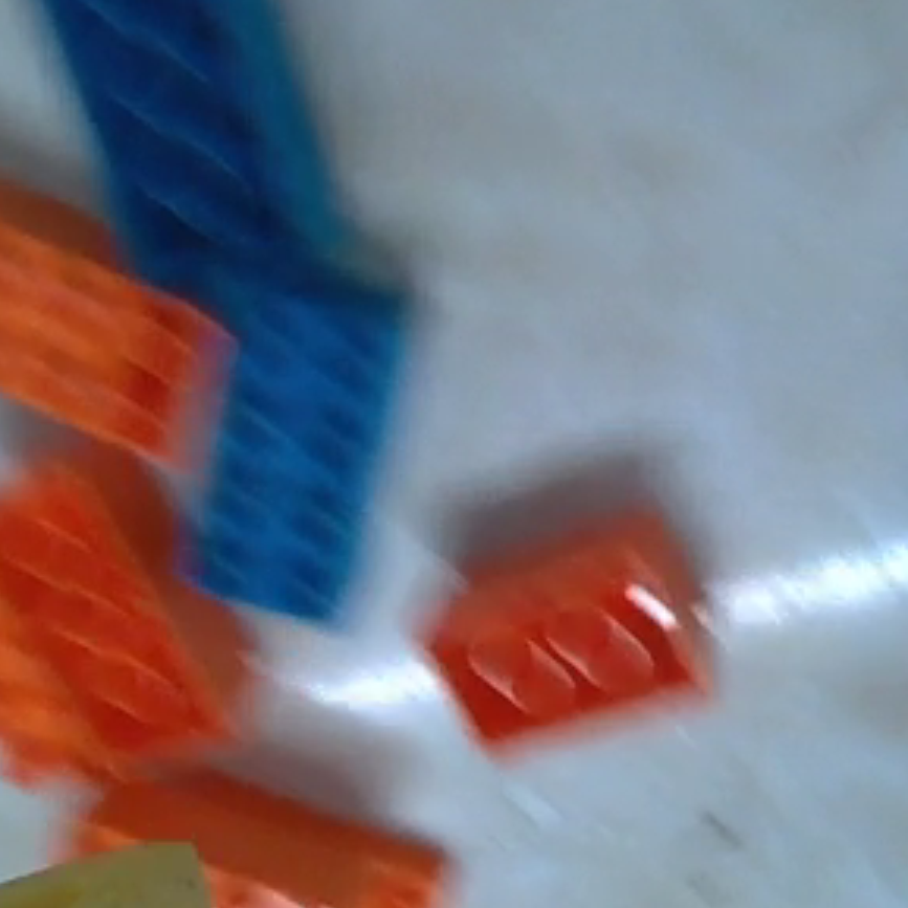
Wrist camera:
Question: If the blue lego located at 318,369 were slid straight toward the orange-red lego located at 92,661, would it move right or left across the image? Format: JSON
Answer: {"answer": "left"}

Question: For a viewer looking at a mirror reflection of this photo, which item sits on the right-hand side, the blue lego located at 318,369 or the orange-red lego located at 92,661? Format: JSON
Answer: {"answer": "the orange-red lego"}

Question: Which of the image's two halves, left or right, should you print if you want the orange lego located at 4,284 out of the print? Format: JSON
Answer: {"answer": "right"}

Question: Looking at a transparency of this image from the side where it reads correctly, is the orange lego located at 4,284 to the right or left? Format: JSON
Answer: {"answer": "left"}

